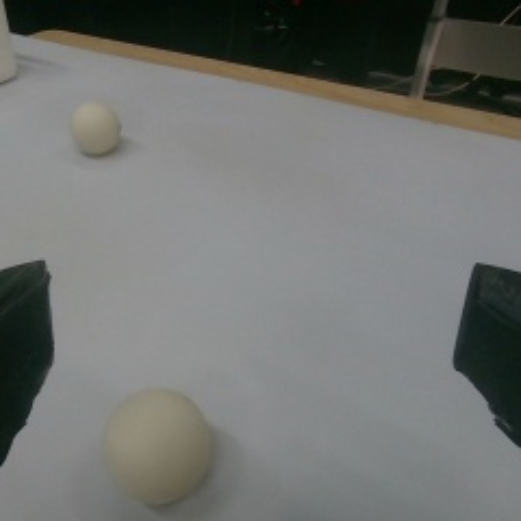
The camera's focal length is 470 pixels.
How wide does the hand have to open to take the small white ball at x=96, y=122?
Approximately 1.4 inches.

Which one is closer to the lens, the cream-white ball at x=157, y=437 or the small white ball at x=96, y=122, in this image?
The cream-white ball is the nearer one.

